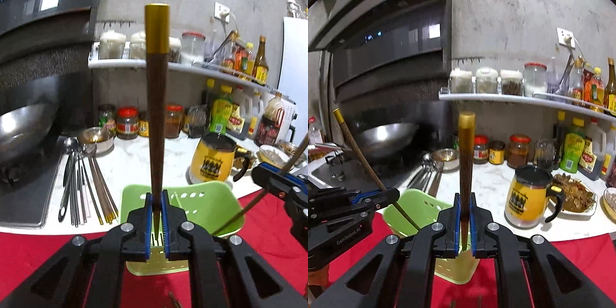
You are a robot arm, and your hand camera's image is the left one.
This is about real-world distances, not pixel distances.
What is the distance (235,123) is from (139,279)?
72.5 centimetres

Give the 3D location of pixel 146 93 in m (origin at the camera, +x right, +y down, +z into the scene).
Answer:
(-0.031, -0.236, 0.569)

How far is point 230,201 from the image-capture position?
18.3 centimetres

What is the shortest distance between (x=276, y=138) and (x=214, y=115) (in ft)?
1.120

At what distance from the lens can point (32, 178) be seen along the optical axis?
1.071 ft

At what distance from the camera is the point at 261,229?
0.854 ft

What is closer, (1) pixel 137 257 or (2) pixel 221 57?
(1) pixel 137 257

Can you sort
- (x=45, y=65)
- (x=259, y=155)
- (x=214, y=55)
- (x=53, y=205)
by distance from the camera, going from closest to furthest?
1. (x=53, y=205)
2. (x=45, y=65)
3. (x=214, y=55)
4. (x=259, y=155)

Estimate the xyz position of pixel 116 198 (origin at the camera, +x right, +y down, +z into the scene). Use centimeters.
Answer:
(-8.5, 10.0, 33.2)

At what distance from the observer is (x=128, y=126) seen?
544mm

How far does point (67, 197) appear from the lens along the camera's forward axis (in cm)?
31.1

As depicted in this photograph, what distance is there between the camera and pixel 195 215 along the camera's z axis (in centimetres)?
23.3

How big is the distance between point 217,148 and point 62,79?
0.543 metres

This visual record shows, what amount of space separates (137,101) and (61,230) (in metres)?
0.506

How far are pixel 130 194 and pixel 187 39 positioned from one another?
1.699ft

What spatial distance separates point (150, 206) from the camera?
0.102 meters

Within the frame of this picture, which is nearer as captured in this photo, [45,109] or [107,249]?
[107,249]

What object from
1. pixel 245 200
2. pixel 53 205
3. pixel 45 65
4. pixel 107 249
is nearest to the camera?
pixel 107 249

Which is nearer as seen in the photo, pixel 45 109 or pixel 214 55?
pixel 45 109

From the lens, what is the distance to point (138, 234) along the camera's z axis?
0.074 meters

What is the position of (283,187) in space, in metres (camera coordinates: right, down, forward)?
(0.104, 0.025, 0.089)

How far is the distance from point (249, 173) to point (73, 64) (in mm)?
705

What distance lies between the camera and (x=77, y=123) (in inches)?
21.33
